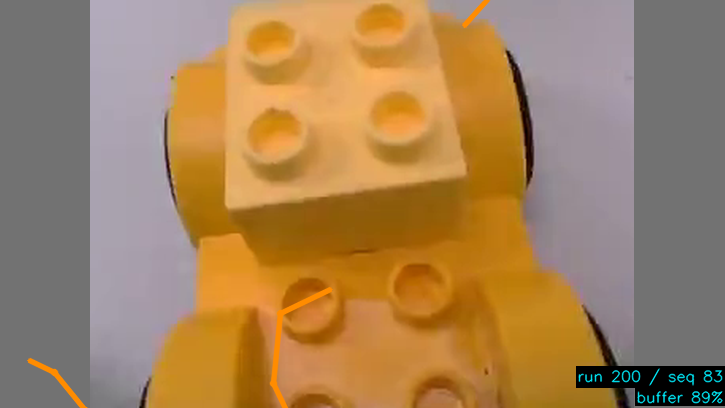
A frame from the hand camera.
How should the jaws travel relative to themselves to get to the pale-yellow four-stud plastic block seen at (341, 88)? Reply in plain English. Roughly 0 centimetres to the left, 4 centimetres up and 1 centimetre forward.
